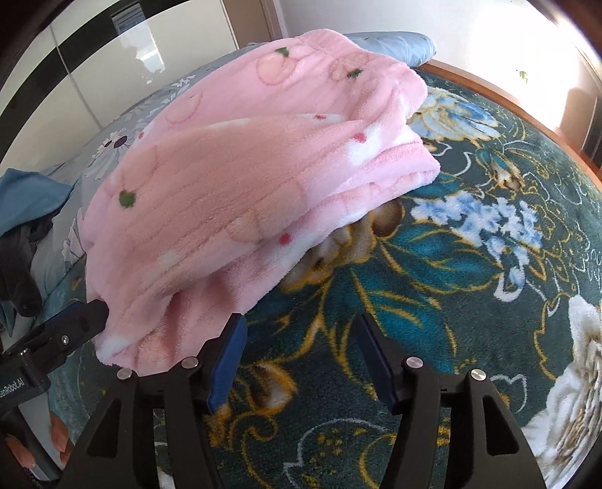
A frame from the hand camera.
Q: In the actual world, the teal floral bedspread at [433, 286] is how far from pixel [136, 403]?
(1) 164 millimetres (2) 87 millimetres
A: (1)
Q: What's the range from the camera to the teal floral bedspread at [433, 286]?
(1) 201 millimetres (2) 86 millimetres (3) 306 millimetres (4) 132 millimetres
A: (4)
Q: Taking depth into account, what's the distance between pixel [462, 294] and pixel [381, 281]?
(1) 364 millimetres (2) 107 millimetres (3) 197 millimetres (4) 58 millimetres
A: (4)
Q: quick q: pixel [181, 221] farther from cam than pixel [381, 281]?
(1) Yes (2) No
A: (2)
